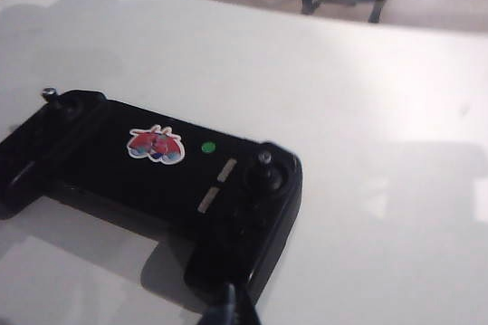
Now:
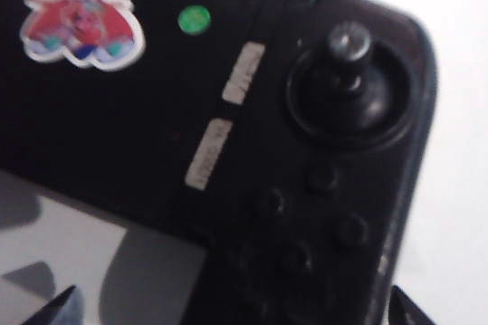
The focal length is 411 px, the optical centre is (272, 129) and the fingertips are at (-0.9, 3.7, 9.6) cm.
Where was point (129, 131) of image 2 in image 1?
[175, 189]
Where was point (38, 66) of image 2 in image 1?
[134, 160]
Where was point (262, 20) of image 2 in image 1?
[237, 150]
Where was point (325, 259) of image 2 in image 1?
[249, 230]
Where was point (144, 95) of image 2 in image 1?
[182, 175]
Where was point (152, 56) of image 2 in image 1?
[188, 160]
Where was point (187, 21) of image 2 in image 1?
[205, 147]
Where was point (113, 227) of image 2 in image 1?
[152, 241]
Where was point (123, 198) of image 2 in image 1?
[170, 213]
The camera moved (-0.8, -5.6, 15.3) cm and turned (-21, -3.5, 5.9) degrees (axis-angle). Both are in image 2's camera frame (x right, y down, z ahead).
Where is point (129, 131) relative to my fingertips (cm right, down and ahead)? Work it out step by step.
Match in image 1: (175, 189)
Lens distortion: small
With the camera's turn undone = (175, 189) rotated by (21, 3.5, -5.9) degrees = (199, 45)
Parallax in y = 45 − 131 = -86 px
Pixels from centre = 45 − 129 = -84 px
Depth = (focal length × move down − pixels from centre × move ahead) ÷ parallax = (411 × (-5.6) − (-84) × 15.3) ÷ (-86) = (-2301.6 − (-1285.2)) ÷ (-86) = -1016.4 ÷ (-86) = 11.8 cm
Right of the camera = (x − centre x) × depth ÷ focal length = (129 − 272) × 11.8 ÷ 411 = -4.1 cm
Down from the camera = (y − centre y) × depth ÷ focal length = (131 − 129) × 11.8 ÷ 411 = 0.1 cm
Offset = (right, down, depth) − fingertips = (-4.1, 0.1, 11.8) − (-0.9, 3.7, 9.6) = (-3.2, -3.6, 2.2) cm
Between the fingers? no
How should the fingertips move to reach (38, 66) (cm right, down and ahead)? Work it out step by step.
Match in image 1: (134, 160)
Lens distortion: small
With the camera's turn undone = (134, 160) rotated by (21, 3.5, -5.9) degrees = (153, 20)
Parallax in x = 153 − 38 = 115 px
Pixels from centre = 153 − 272 = -119 px
Depth = (focal length × move right − pixels from centre × move ahead) ÷ parallax = (411 × (-0.8) − (-119) × 15.3) ÷ 115 = (-328.8 − (-1820.7)) ÷ 115 = 1491.9 ÷ 115 = 13.0 cm
Right of the camera = (x − centre x) × depth ÷ focal length = (38 − 272) × 13.0 ÷ 411 = -7.4 cm
Down from the camera = (y − centre y) × depth ÷ focal length = (66 − 129) × 13.0 ÷ 411 = -2.0 cm
Offset = (right, down, depth) − fingertips = (-7.4, -2.0, 13.0) − (-0.9, 3.7, 9.6) = (-6.5, -5.7, 3.4) cm
Between the fingers? no
